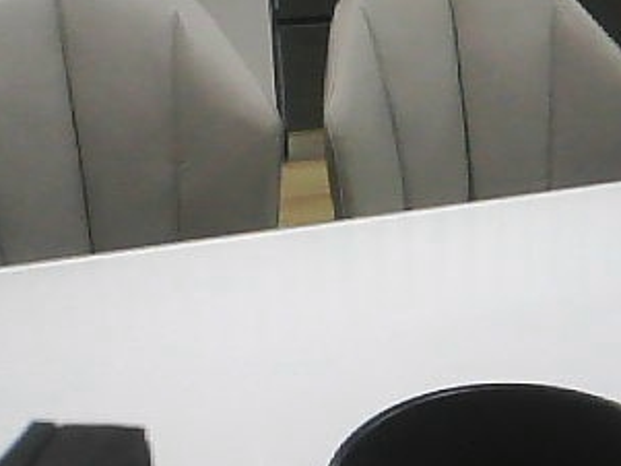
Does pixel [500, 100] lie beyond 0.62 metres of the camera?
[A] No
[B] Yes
B
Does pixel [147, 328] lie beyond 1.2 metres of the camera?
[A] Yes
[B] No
B
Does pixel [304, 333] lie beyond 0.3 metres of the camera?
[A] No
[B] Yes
B
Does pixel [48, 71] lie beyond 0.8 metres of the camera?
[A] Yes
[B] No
A
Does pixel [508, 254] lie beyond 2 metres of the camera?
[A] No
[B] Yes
A
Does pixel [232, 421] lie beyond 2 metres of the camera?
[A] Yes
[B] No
B
